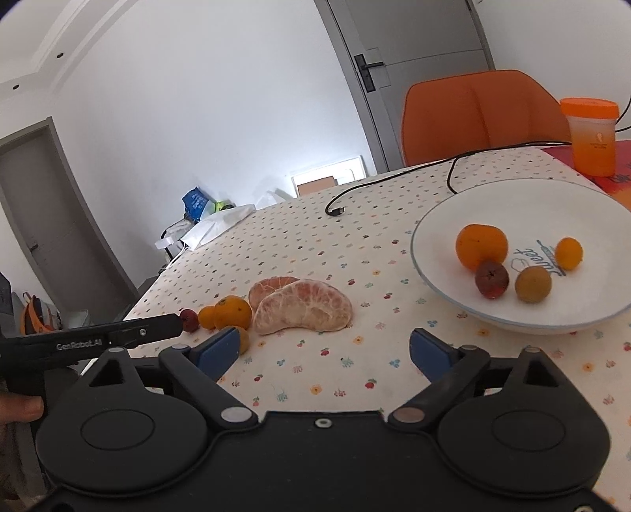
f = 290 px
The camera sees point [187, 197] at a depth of 179 centimeters.
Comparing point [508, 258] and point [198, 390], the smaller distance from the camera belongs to point [198, 390].
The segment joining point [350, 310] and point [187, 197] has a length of 186 centimeters.
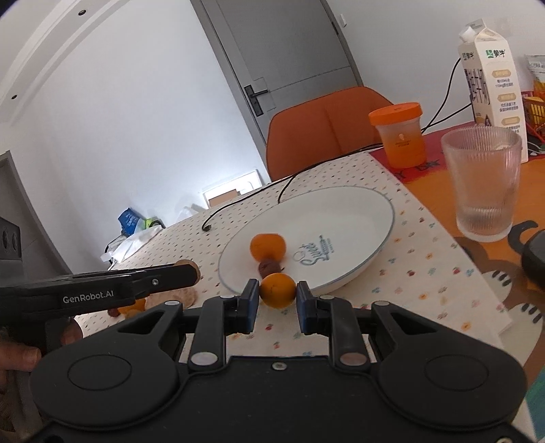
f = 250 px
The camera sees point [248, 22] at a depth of 136 centimeters.
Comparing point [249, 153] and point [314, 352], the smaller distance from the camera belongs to point [314, 352].
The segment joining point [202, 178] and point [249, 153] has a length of 42 centimeters.
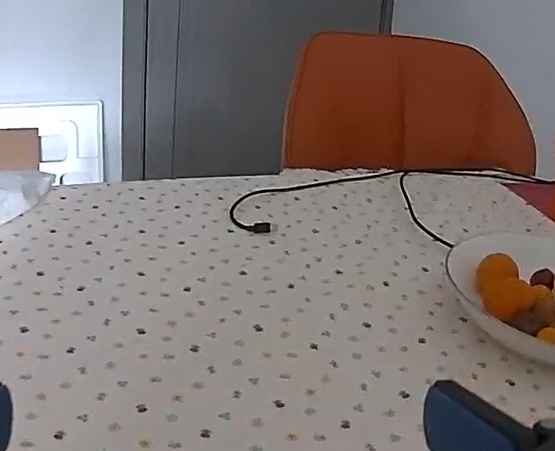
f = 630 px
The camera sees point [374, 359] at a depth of 46 centimeters.
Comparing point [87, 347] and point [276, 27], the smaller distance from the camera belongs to point [87, 347].
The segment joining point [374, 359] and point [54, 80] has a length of 164 centimeters.
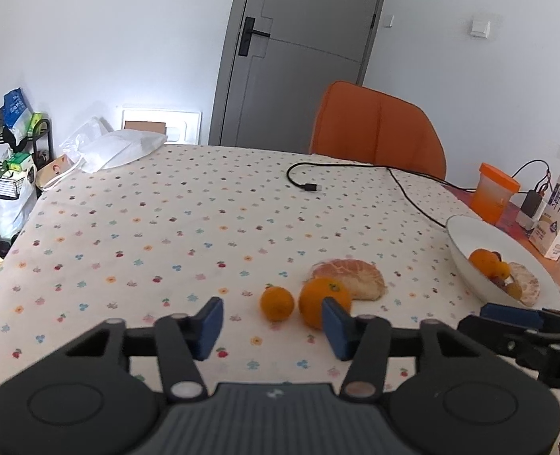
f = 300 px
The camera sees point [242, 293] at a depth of 23 centimeters.
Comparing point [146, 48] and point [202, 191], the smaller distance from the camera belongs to point [202, 191].
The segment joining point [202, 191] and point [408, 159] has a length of 73 centimeters.
